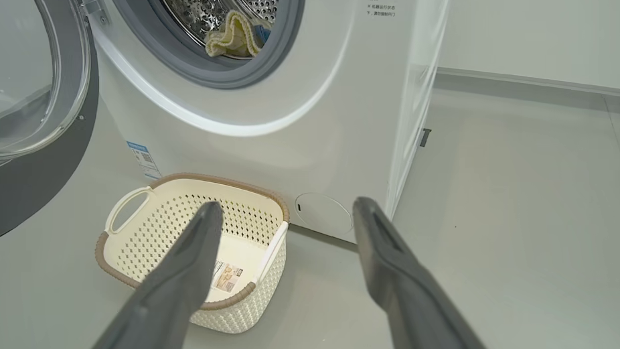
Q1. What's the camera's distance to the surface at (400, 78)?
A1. 37.4 cm, roughly.

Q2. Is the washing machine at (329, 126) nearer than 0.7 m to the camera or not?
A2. Yes.

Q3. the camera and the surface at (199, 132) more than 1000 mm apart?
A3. No.

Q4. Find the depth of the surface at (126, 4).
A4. Depth: 48.0 cm.

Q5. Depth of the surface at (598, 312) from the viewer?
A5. It's roughly 53.7 cm from the lens.

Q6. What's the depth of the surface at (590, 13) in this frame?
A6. I'd estimate 79.2 cm.

